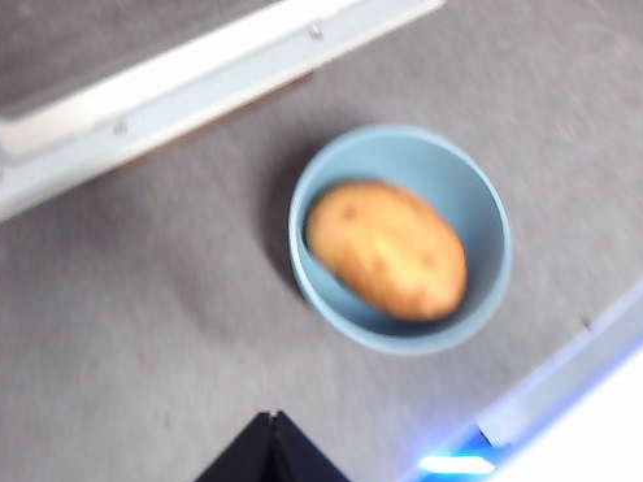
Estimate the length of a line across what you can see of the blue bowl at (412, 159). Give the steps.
Actual size ≈ 12.2 cm
Edge pixels: (400, 126), (400, 354)
Apparent size = 354 - 126 = 228 px
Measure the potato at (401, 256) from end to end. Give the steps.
Actual size ≈ 9.2 cm
Edge pixels: (325, 193), (458, 303)
Apparent size = sqrt((458 - 325)^2 + (303 - 193)^2) = 173 px
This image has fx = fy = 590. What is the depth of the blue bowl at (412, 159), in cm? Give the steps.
Distance = focal length * actual size / apparent size = 590 * 12.2 / 228 = 31.6 cm
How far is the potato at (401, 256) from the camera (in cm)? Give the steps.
Distance = focal length * actual size / apparent size = 590 * 9.2 / 173 = 31.4 cm
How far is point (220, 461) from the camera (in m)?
0.105
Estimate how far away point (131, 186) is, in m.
0.341
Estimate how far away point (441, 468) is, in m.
0.346
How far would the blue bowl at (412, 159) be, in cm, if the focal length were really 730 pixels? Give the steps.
Distance = focal length * actual size / apparent size = 730 * 12.2 / 228 = 39.1 cm
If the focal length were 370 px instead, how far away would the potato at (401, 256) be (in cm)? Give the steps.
Distance = focal length * actual size / apparent size = 370 * 9.2 / 173 = 19.7 cm
